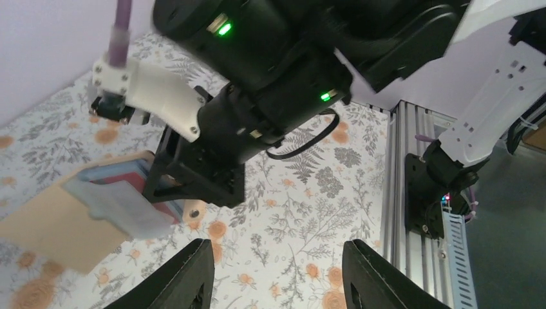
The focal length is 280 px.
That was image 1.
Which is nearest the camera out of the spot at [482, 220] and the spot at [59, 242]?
The closer one is the spot at [59, 242].
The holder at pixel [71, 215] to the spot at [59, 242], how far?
About 2.9 cm.
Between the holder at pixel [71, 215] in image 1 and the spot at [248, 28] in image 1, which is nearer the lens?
It looks like the spot at [248, 28] in image 1 is nearer.
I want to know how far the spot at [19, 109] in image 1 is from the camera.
52.4 cm or so.
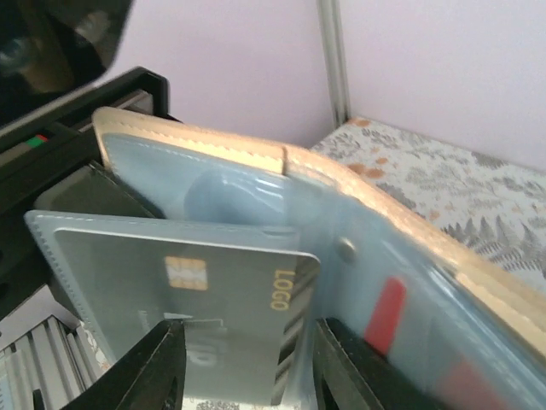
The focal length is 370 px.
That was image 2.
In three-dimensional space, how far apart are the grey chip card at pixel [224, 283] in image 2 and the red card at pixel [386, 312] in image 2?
Estimated: 3.6 cm.
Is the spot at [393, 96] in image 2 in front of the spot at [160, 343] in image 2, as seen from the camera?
No.
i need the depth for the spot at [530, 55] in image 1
The depth is 30.4 cm.
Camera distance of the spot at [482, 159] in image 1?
42.6 cm or so.
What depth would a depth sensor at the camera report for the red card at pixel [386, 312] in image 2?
Maybe 7.6 cm.
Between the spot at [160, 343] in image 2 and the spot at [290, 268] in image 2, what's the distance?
About 3.3 cm, straight-line.
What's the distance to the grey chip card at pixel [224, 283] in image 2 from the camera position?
About 8.5 cm from the camera.
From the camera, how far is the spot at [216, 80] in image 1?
The depth is 69.4 cm.
